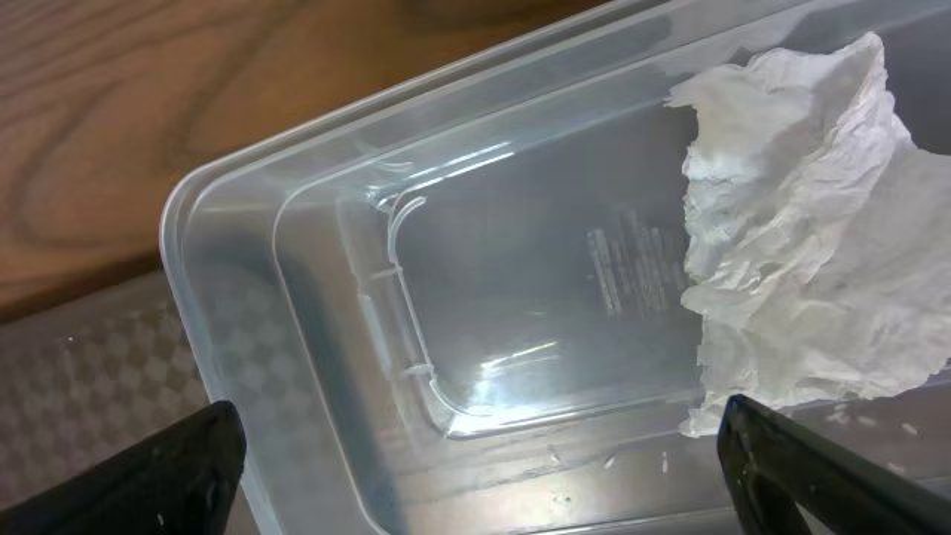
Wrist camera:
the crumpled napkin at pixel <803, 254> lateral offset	right 10.4cm
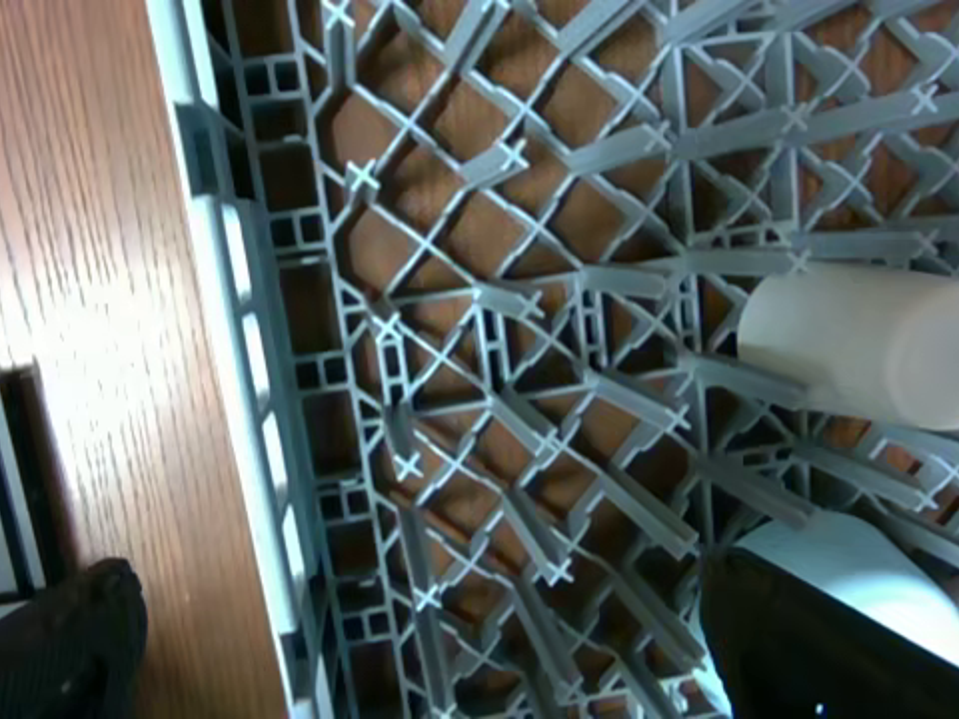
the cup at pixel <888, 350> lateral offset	right 18.0cm
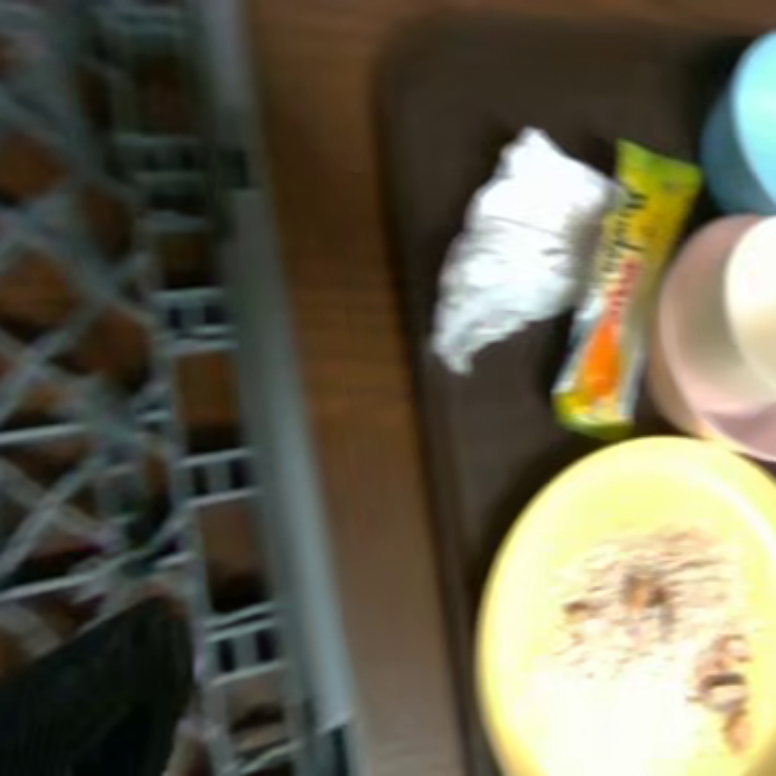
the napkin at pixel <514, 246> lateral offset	right 1.3cm
